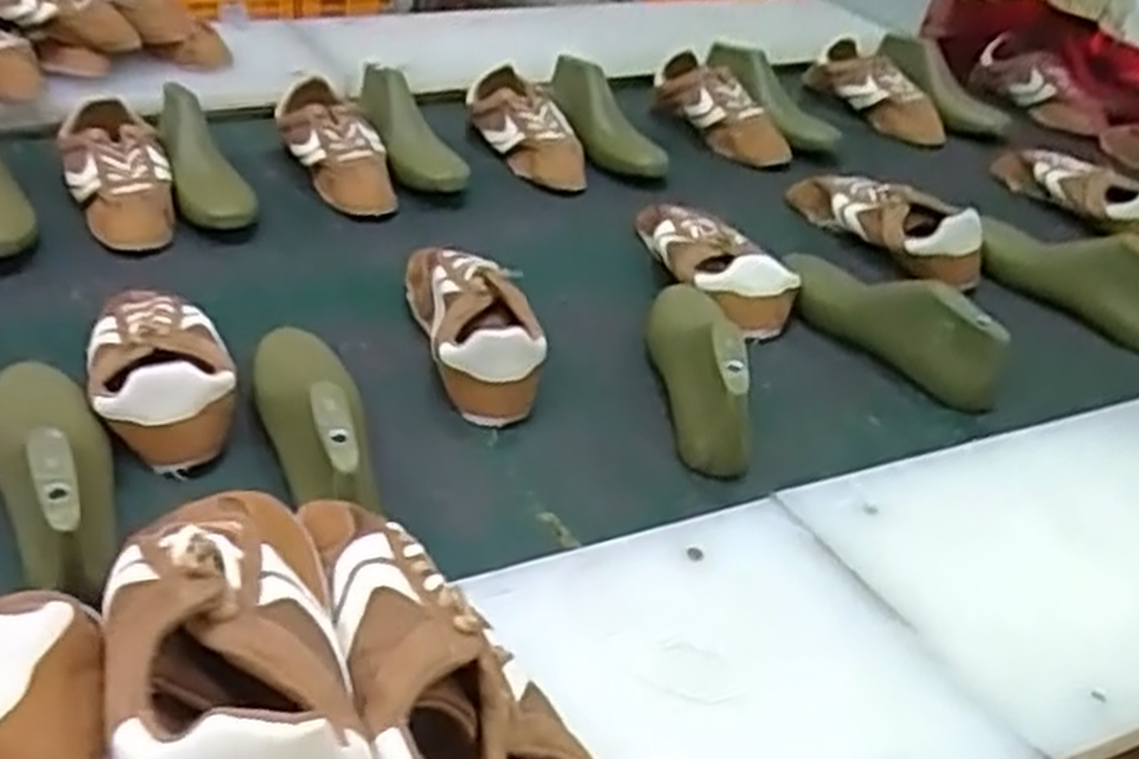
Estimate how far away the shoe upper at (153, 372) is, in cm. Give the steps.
Edge pixels: (160, 291), (160, 474)
Real size ≈ 14.6 cm
Apparent size = 474 − 291 = 183 px
Focal length ≈ 1070 px
Depth = focal length × real size ÷ apparent size = 1070 × 14.6 ÷ 183 = 85.4 cm
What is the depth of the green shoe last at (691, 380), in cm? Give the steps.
Edge pixels: (678, 283), (735, 477)
Real size ≈ 17.5 cm
Apparent size = √((735 − 678)² + (477 − 283)²) = 202 px
Depth = focal length × real size ÷ apparent size = 1070 × 17.5 ÷ 202 = 92.7 cm
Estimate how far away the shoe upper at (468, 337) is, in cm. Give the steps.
Edge pixels: (442, 246), (520, 422)
Real size ≈ 17.1 cm
Apparent size = √((520 − 442)² + (422 − 246)²) = 193 px
Depth = focal length × real size ÷ apparent size = 1070 × 17.1 ÷ 193 = 94.8 cm
